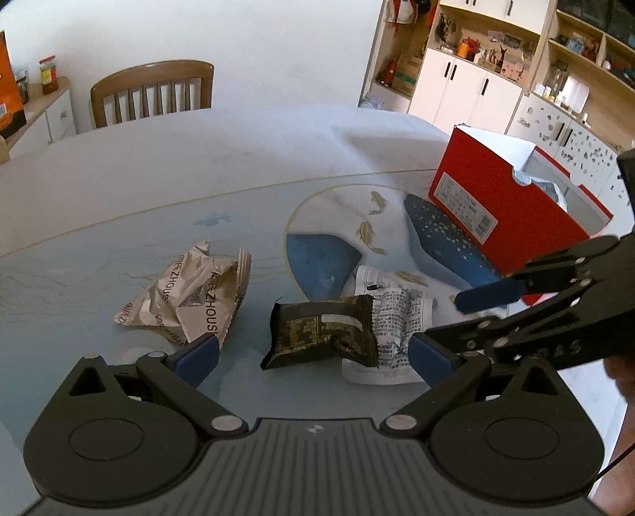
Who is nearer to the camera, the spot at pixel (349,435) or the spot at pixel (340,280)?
the spot at pixel (349,435)
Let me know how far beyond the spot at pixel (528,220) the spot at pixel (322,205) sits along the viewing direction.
Around 85 mm, I think.
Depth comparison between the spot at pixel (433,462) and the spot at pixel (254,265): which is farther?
Probably the spot at pixel (254,265).
